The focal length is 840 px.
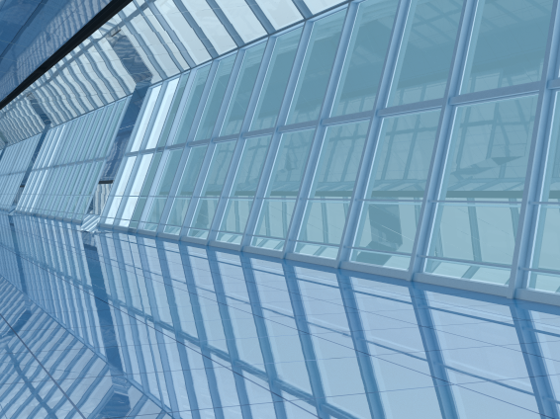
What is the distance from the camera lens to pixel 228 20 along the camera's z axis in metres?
15.2

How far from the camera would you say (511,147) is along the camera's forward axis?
44.3 metres

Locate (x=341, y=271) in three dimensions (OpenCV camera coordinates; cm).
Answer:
(86, 79, 1252)

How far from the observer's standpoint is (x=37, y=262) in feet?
45.3

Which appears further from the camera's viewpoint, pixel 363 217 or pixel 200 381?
pixel 363 217

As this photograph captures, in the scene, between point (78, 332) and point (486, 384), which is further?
point (78, 332)

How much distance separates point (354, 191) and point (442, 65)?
101 ft

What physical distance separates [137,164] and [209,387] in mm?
19860

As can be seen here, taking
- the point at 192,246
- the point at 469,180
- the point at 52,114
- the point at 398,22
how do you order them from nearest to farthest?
the point at 398,22 < the point at 192,246 < the point at 52,114 < the point at 469,180

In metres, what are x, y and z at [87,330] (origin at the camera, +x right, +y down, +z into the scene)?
(-1.46, 0.85, 7.13)

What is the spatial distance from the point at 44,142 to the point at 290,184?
44.6ft

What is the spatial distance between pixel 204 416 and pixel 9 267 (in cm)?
905

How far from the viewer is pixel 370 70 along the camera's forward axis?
39572mm

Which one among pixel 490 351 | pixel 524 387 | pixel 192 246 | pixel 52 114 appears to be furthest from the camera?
pixel 52 114

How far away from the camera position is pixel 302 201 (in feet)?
49.2

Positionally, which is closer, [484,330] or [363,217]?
[484,330]

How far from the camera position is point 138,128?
2450cm

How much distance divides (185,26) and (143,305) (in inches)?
300

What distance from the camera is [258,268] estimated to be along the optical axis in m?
12.9

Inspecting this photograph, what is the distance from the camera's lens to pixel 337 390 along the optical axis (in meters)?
5.06

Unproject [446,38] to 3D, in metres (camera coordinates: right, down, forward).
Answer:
(8.62, -8.44, 42.93)

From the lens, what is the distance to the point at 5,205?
5546 centimetres

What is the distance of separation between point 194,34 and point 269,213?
62.4 feet
